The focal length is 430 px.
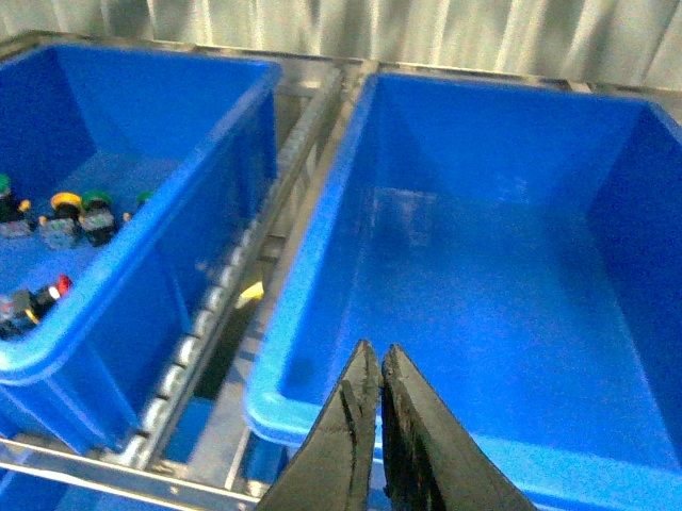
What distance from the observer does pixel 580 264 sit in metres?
0.562

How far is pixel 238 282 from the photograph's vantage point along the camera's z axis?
0.502 m

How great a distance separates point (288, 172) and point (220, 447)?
385 millimetres

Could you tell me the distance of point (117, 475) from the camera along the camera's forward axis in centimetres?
34.6

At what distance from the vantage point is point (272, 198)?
59.3cm

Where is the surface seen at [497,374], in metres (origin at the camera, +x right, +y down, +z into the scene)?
(0.161, 0.116, 0.435)

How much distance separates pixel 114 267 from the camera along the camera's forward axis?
0.291 metres

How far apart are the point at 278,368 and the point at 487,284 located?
0.367 m

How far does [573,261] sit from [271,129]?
0.452 meters

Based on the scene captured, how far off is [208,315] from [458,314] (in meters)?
0.281

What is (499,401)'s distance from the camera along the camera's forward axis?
41.2 cm

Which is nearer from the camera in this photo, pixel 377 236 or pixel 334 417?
pixel 334 417

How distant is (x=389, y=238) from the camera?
59.8 cm

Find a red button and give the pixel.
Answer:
(62, 284)

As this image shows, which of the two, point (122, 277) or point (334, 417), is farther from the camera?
point (122, 277)

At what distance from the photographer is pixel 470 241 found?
59.4 centimetres

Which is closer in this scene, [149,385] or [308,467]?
[308,467]

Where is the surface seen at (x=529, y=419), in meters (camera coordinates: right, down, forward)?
(0.178, 0.150, 0.399)
